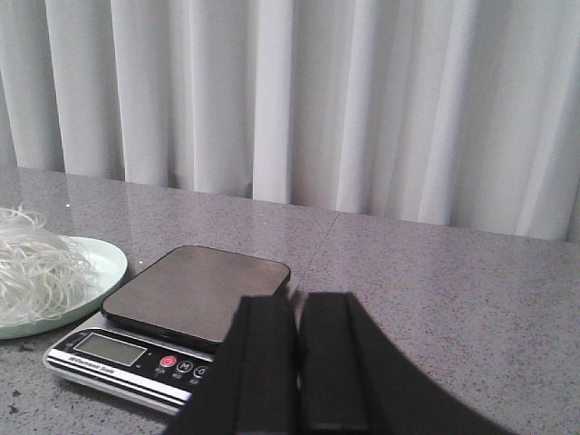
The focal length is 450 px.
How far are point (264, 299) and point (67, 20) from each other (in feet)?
2.716

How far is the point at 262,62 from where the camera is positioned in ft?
2.277

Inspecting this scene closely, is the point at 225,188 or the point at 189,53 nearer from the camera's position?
the point at 189,53

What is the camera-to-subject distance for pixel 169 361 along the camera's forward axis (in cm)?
34.3

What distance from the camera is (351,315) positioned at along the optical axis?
98mm

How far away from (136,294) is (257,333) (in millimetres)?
343

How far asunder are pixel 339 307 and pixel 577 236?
0.694 m

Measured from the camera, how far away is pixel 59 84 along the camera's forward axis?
0.800 meters

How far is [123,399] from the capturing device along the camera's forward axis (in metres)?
0.335

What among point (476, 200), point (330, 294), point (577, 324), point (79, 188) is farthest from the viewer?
point (79, 188)

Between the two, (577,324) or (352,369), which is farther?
(577,324)

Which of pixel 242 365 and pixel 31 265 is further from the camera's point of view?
pixel 31 265

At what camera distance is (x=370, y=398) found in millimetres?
73

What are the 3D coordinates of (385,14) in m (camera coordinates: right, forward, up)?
(0.137, 0.627, 0.268)

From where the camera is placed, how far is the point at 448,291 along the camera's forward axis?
0.500m

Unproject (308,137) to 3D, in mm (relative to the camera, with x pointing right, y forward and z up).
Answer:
(35, 732, 115)

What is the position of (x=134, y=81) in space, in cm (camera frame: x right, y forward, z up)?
(-25.9, 76.3, 21.4)

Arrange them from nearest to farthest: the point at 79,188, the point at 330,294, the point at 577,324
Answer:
the point at 330,294
the point at 577,324
the point at 79,188

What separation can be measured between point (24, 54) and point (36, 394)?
706 mm

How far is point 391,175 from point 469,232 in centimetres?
14.7

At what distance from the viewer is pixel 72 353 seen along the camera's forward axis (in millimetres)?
348

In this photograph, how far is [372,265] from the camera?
55.3cm

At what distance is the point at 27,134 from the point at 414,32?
732mm
